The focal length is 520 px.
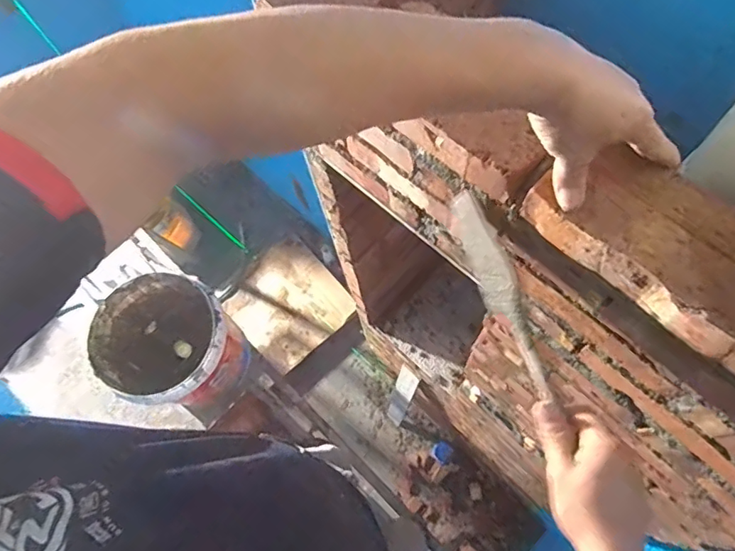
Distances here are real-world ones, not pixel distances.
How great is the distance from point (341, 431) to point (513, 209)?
1955mm

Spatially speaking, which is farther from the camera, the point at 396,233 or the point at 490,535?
the point at 490,535

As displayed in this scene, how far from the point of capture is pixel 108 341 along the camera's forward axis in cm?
136.6

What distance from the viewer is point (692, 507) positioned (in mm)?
673

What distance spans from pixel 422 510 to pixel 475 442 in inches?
25.03

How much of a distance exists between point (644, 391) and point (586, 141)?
0.31m

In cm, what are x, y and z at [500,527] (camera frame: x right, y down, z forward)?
(51.2, 96.8, 199.5)

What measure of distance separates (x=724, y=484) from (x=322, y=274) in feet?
6.74

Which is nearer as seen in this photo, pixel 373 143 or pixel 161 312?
pixel 373 143

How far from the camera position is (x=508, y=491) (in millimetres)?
2017

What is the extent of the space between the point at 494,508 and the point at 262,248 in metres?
1.53

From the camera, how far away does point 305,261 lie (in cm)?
253.8

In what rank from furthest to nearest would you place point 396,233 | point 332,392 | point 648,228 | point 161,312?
point 332,392, point 161,312, point 396,233, point 648,228

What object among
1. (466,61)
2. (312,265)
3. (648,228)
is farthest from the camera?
(312,265)

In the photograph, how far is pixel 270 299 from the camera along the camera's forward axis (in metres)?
2.40

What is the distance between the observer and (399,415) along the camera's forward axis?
2.17 metres

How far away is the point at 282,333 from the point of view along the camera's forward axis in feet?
7.70

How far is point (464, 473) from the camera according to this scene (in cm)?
206.1

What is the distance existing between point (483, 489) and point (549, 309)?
1.70m

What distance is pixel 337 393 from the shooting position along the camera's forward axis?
2.26m

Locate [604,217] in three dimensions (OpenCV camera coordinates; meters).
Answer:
(0.187, -0.046, 0.404)

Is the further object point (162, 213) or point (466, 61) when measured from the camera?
point (162, 213)

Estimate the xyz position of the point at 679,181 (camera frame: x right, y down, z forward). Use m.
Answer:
(0.252, -0.076, 0.412)
